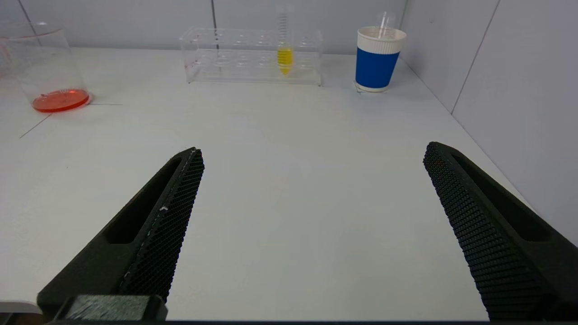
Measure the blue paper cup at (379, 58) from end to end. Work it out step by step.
Real size: about 9.0 cm
Edges: (378, 91), (381, 37)
Size in the image = sqrt((381 - 378)^2 + (91 - 37)^2) = 54 px
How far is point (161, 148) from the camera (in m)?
0.358
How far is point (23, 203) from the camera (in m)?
0.281
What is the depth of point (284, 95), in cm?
48.3
